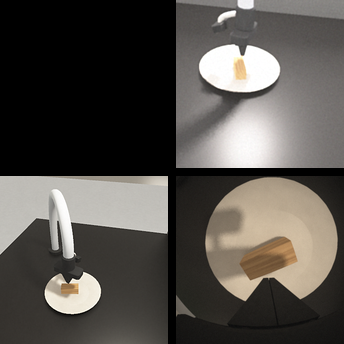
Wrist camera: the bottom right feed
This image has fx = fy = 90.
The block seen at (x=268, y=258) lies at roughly 0.121 metres from the camera.
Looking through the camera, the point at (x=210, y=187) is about 0.109 metres away.
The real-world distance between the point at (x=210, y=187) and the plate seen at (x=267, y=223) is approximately 0.146 metres.
